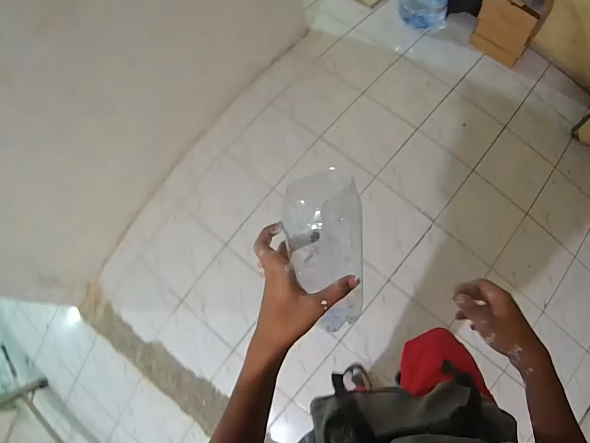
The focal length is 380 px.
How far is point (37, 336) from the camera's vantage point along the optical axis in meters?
1.654

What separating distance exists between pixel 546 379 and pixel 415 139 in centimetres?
137.1

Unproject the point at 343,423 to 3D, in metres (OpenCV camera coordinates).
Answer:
(0.058, 0.264, 0.450)

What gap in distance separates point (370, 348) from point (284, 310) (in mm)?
1121

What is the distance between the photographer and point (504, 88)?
1590 mm

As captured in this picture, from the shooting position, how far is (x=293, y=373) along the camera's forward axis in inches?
56.19

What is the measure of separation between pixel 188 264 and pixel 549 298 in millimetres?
1534

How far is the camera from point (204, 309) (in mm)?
1526

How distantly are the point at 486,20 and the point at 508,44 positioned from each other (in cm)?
15.0

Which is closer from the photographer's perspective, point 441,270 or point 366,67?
point 441,270

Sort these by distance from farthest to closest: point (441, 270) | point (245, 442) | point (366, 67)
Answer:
point (366, 67) → point (441, 270) → point (245, 442)

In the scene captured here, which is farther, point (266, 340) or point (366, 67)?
point (366, 67)

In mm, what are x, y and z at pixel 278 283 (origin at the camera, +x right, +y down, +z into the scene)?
(-19, 65, 406)

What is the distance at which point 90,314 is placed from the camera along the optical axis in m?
1.635

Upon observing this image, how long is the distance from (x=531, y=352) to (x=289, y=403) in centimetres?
123.4

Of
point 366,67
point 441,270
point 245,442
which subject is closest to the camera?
point 245,442

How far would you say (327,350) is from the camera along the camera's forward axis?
4.663ft

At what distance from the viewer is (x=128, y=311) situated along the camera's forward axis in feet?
5.199

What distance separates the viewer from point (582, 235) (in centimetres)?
133.9

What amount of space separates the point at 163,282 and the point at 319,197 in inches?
53.95

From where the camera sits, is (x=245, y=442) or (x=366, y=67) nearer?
(x=245, y=442)

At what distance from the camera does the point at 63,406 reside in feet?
4.957

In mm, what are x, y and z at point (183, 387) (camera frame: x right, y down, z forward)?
(-490, 672, 1449)
